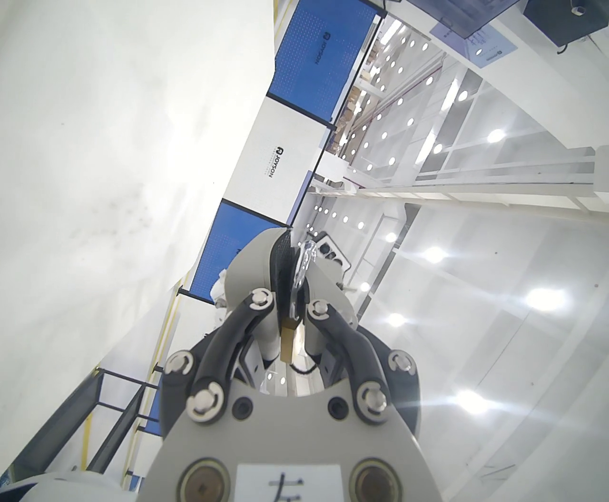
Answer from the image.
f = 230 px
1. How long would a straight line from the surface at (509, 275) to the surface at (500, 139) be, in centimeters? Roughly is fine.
370 centimeters
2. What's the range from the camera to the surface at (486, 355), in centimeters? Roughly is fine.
564 centimeters
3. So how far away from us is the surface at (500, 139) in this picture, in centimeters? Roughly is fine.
583 centimeters
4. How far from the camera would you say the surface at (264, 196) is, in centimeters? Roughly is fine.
307 centimeters
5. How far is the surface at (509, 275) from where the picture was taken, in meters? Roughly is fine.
5.51 meters
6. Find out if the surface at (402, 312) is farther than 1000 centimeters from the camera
No
